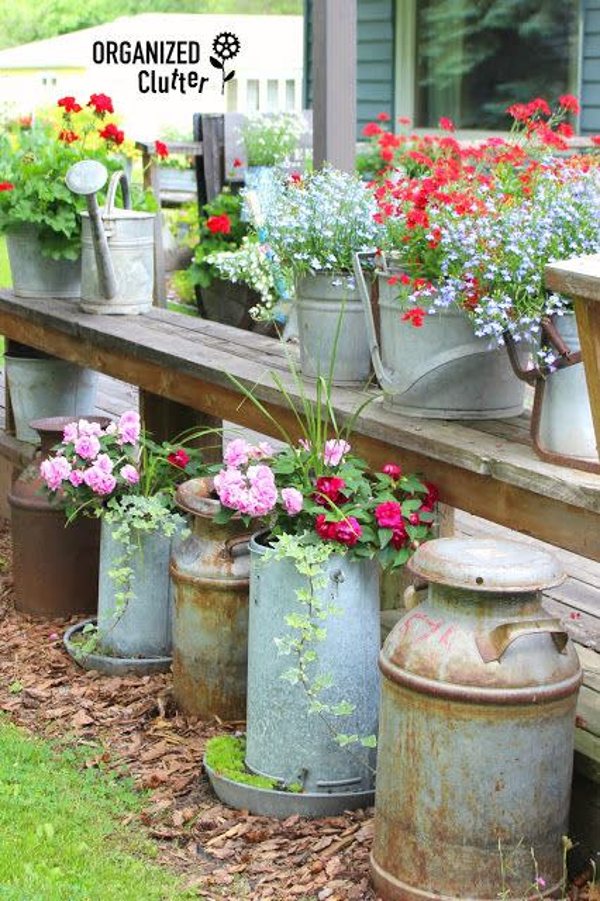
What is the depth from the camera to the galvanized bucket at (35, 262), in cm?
975.1
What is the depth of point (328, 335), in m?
6.734
